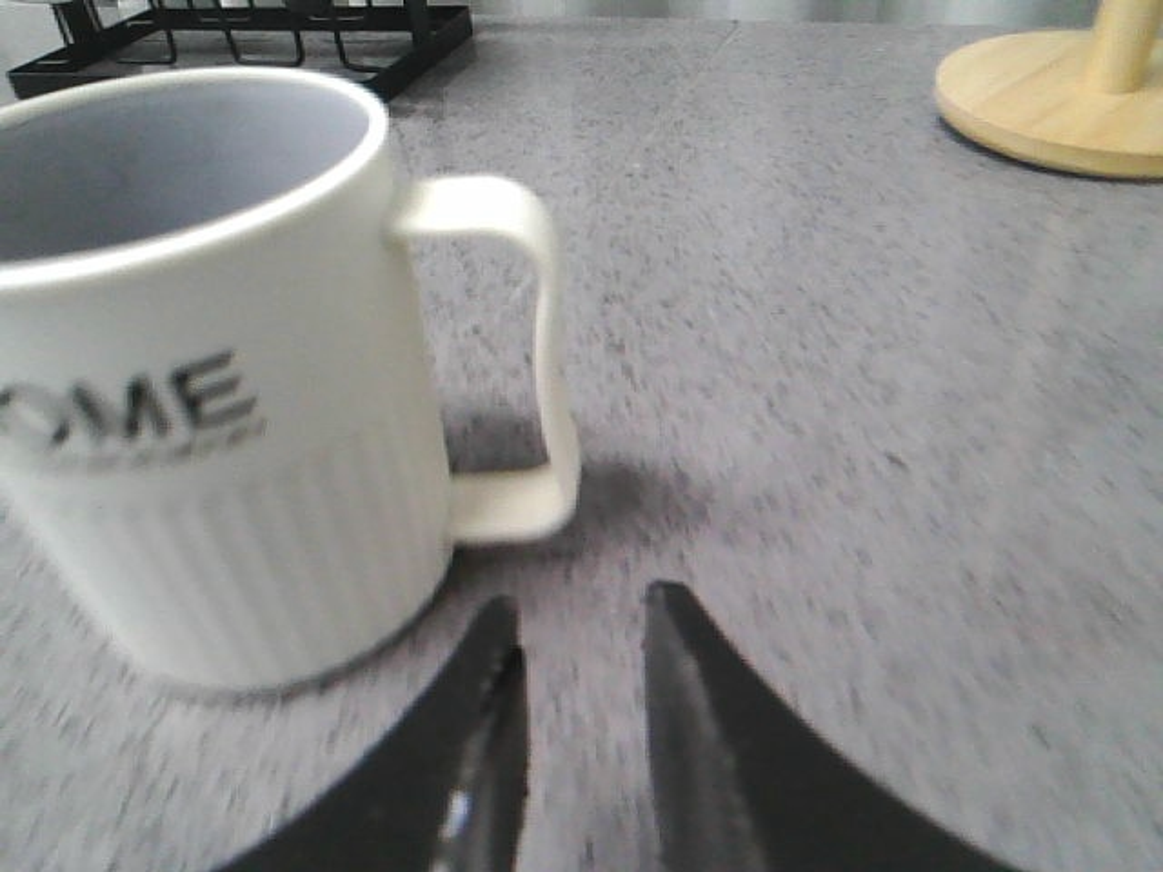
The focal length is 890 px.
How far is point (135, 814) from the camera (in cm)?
15.6
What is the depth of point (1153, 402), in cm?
22.3
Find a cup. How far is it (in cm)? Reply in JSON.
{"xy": [224, 462], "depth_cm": 13.3}
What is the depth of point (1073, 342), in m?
0.244
